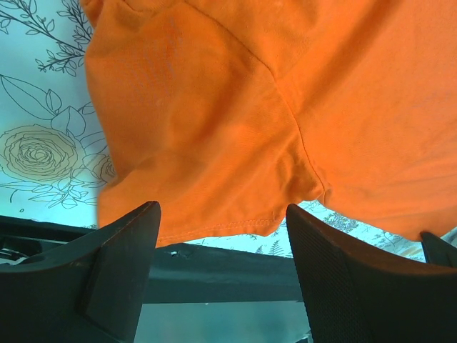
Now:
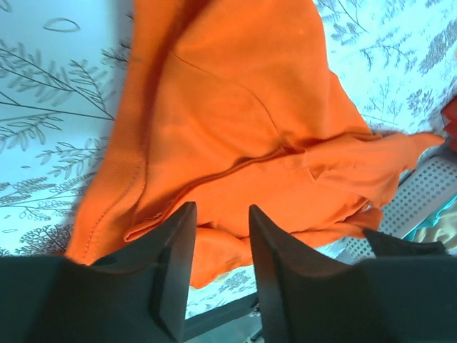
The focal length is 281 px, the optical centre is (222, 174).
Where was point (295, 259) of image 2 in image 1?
on the gripper
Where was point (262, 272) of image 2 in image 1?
on the gripper
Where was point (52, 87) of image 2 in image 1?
out of view
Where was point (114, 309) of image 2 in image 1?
on the gripper
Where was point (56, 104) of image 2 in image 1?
out of view
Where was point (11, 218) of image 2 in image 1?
out of view
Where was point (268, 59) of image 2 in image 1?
out of view
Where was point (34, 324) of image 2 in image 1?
on the gripper
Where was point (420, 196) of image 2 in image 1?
out of view
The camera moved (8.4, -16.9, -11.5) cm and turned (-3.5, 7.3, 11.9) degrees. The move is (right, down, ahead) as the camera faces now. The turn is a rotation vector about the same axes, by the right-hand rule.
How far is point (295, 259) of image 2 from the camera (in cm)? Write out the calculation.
Match in image 1: it moves with the camera, so can't triangulate
Estimated depth ≈ 7.4 cm
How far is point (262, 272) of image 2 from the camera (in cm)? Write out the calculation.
Match in image 1: it moves with the camera, so can't triangulate
Estimated depth ≈ 10.0 cm
